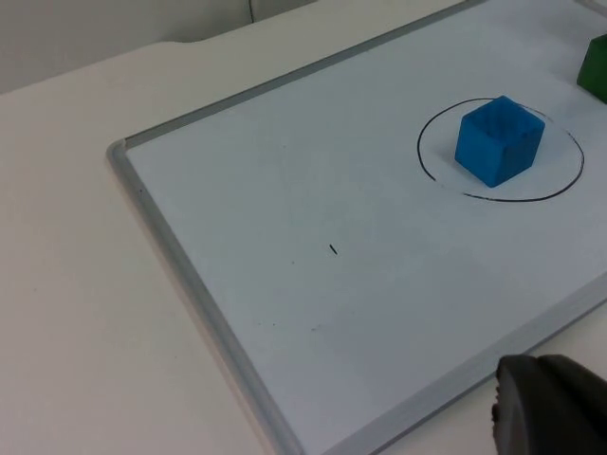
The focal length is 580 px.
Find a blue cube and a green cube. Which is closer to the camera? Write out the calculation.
Blue cube: pixel (499, 140), depth ≈ 48.3 cm
Green cube: pixel (594, 64), depth ≈ 57.7 cm
Depths: 48.3 < 57.7
Closer to the camera: blue cube
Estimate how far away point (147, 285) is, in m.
0.476
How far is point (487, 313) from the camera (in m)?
0.438
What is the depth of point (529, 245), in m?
0.477
